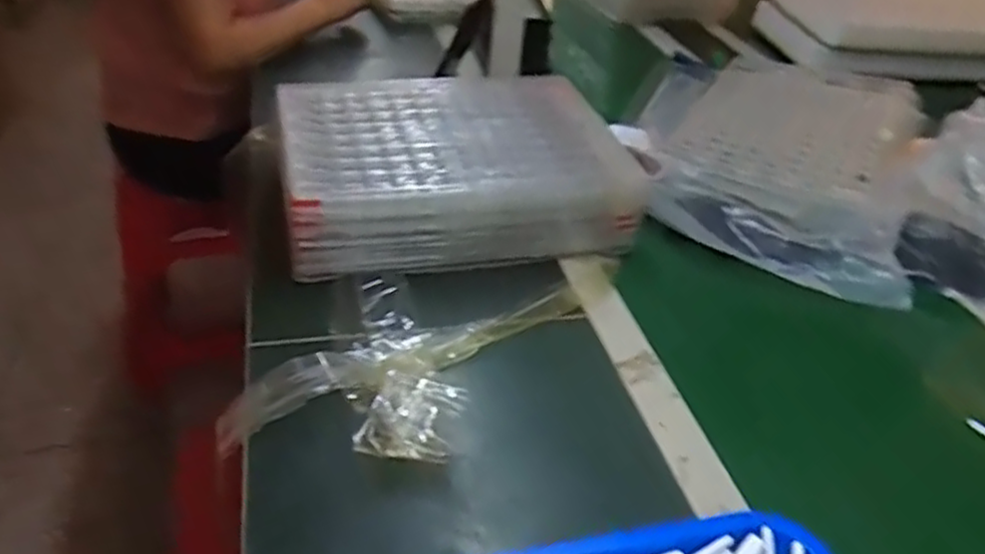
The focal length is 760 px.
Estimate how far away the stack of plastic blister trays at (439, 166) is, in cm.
81.1
